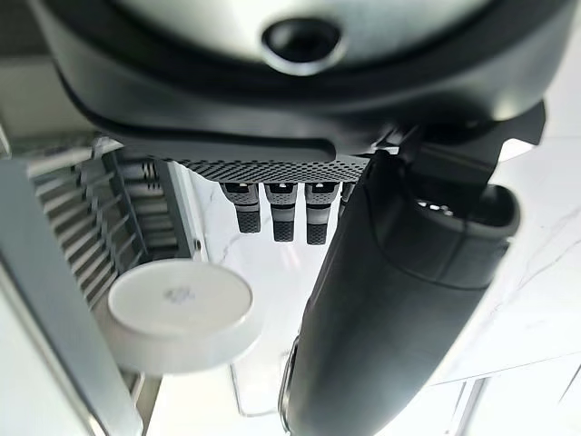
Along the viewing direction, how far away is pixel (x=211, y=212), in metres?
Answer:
0.633 m
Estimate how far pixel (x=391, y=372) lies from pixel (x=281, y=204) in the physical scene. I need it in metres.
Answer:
0.122 m
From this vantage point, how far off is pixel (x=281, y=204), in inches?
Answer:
6.9 in
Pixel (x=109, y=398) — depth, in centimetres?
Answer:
19.2 cm
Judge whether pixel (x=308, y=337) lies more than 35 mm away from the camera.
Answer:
yep
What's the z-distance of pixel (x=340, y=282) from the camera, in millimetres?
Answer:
70 mm
